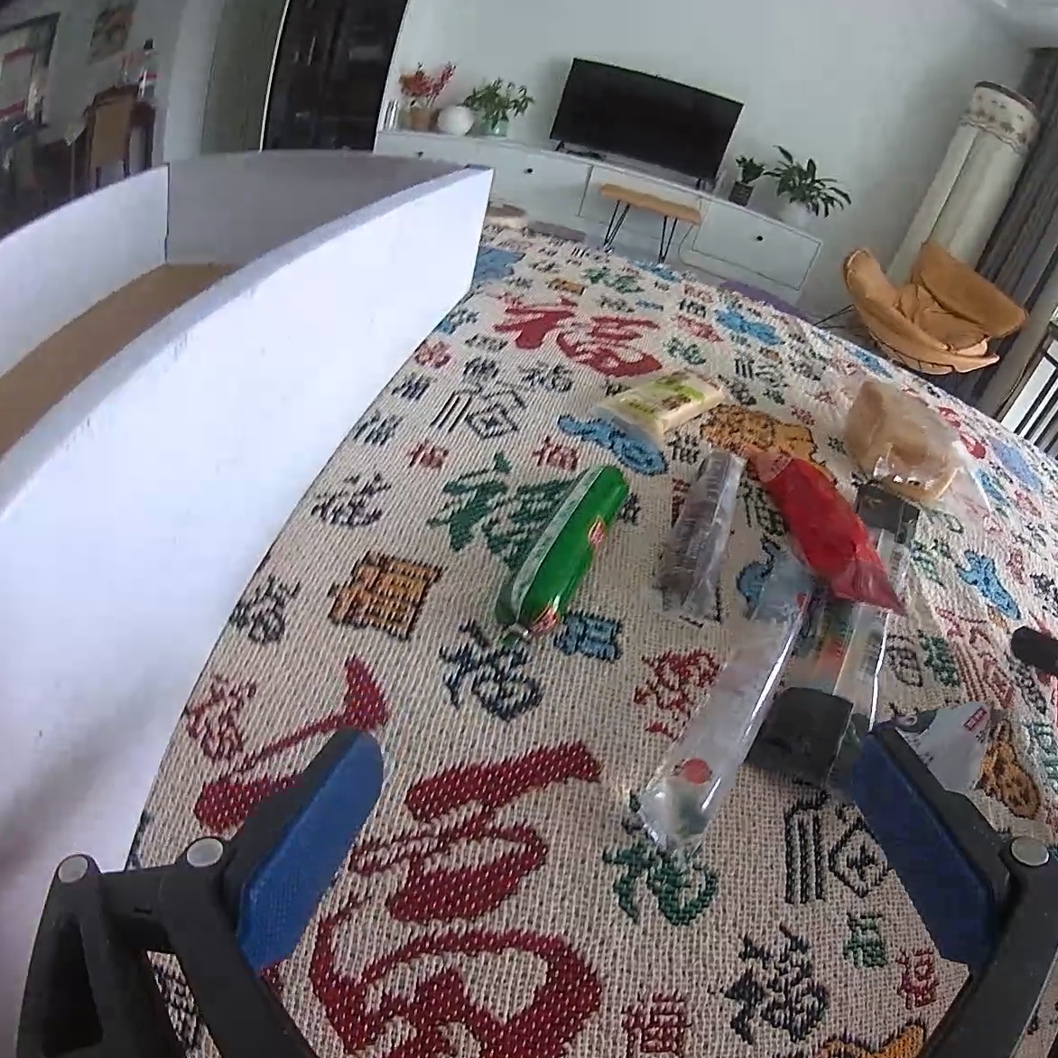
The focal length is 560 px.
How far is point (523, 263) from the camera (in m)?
0.449
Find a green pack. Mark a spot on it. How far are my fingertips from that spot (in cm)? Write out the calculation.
Where the fingertips would meet: at (612, 717), depth ≈ 13.1 cm
Green pack: at (561, 542), depth ≈ 19.8 cm
Forward = object depth − fingertip depth = 19.8 − 13.1 = 6.7 cm
Right of the fingertips ≈ -1.8 cm
Down from the fingertips ≈ -4.5 cm
Straight-line distance = √(forward² + right² + down²) = √(6.7² + (-1.8)² + (-4.5)²) = 8.3 cm
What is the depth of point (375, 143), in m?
2.035
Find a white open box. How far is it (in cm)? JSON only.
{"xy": [155, 421], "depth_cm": 9.3}
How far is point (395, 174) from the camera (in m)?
0.288
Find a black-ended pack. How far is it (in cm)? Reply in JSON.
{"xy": [823, 719], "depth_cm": 18.3}
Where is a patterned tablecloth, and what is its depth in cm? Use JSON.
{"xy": [516, 854], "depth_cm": 13.8}
